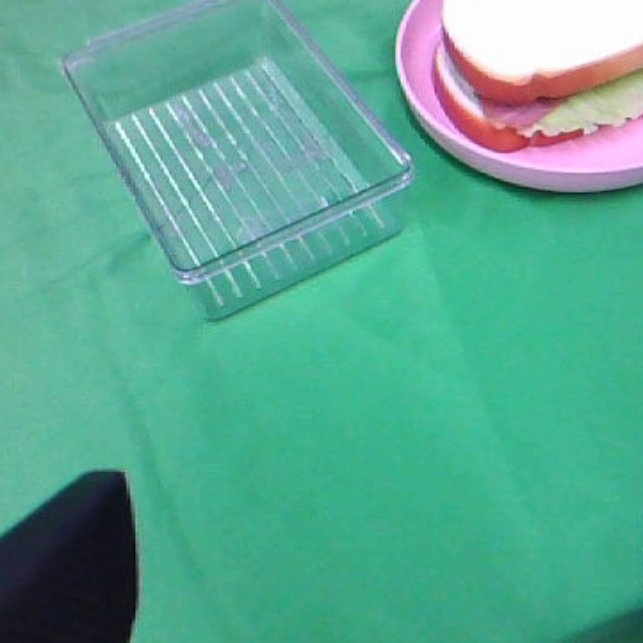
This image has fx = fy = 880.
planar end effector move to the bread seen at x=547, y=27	96 mm right, 37 mm up
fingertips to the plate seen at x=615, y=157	423 mm
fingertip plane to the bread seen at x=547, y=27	416 mm
